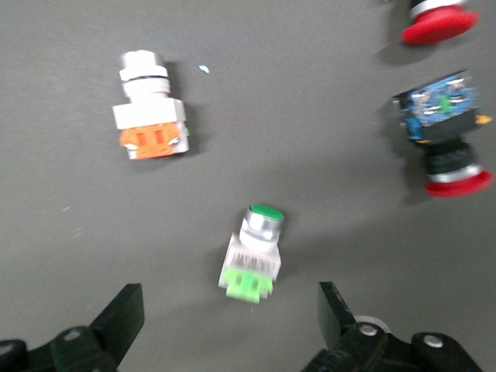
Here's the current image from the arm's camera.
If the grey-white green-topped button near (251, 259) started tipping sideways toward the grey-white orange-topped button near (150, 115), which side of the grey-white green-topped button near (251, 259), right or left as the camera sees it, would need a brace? left
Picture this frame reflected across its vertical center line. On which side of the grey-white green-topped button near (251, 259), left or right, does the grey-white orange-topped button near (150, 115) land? right
